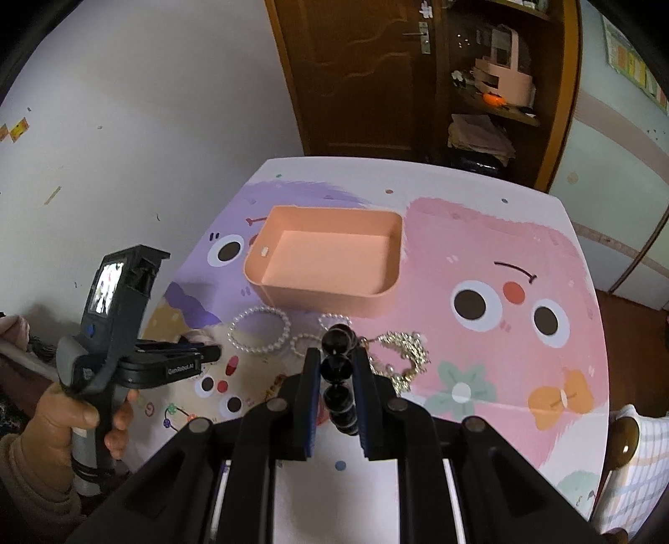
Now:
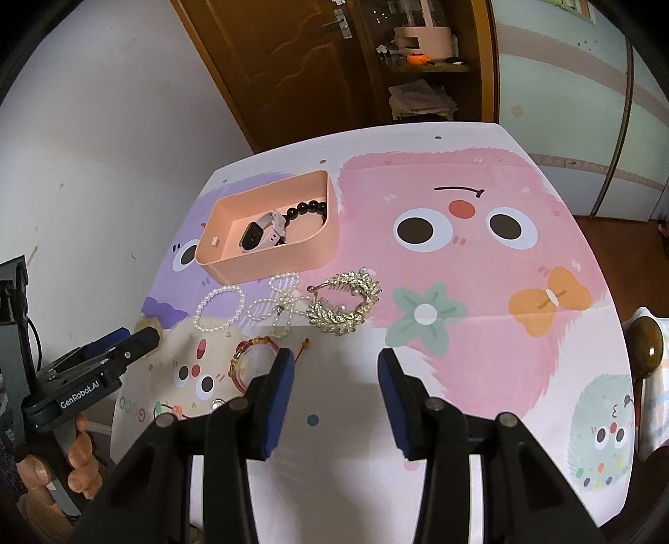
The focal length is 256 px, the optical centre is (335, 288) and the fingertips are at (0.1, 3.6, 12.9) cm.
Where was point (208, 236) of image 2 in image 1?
[258, 246]
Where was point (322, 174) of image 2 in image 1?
[396, 218]
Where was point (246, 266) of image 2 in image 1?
[298, 295]
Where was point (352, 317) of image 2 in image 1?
[399, 382]
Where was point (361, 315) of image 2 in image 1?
[408, 382]
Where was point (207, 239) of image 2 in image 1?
[257, 250]
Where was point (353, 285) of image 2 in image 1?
[405, 350]
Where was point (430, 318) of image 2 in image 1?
[464, 397]
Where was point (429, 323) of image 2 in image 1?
[462, 401]
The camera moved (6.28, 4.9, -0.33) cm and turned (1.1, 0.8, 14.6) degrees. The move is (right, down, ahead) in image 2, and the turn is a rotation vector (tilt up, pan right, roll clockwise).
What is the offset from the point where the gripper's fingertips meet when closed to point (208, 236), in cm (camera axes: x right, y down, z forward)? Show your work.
Same point in image 1: (258, 246)
Lens distortion: too large to triangulate
Depth by eye ≈ 30.8 cm
Right of the camera ≈ -17.0 cm
Down from the camera ≈ -6.9 cm
Offset = (right, down, depth) - fingertips = (-17.0, -6.9, 30.8) - (0.1, 3.6, 12.9) = (-17.1, -10.5, 17.9) cm
Between the fingers? no
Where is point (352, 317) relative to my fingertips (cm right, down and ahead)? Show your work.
Same point in image 1: (399, 382)
Lens distortion: too large to triangulate
Depth by eye ≈ 23.5 cm
Right of the camera = (x - centre x) · depth / focal length = (352 - 335) · 23.5 / 256 = 1.6 cm
Down from the camera = (y - centre y) · depth / focal length = (317 - 288) · 23.5 / 256 = 2.7 cm
Offset = (right, down, depth) - fingertips = (1.6, 2.7, 23.5) - (0.1, 3.6, 12.9) = (1.5, -0.9, 10.6) cm
Between the fingers? no
